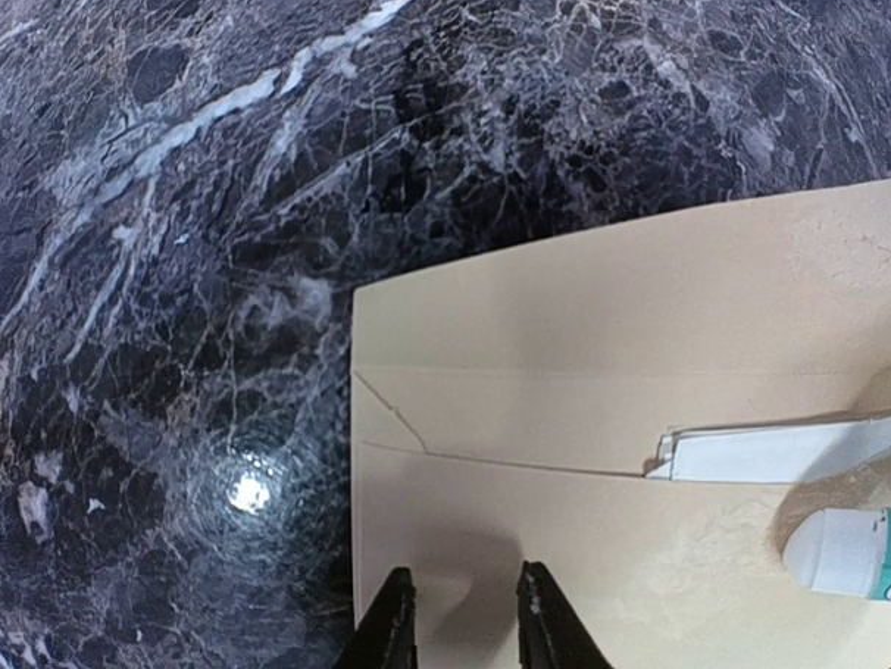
Query: With image x growing to the right, if the target is the white cap at pixel <834, 555> and the gripper is at the envelope, is the error (target x minus gripper x) positive or negative?
A) negative B) positive
Result: B) positive
Query: Pushing a blind up over this picture from the bottom, which disappears first: the envelope or the white cap at pixel <834, 555>?
A) the white cap B) the envelope
Result: A) the white cap
Query: Which has less clearance from the photo's bottom edge, the envelope or the white cap at pixel <834, 555>?
A) the envelope B) the white cap
Result: B) the white cap
Query: If this shot were displayed mirrored, like a selfie preview, is the white cap at pixel <834, 555> on the right or left of the envelope?
A) right B) left
Result: B) left
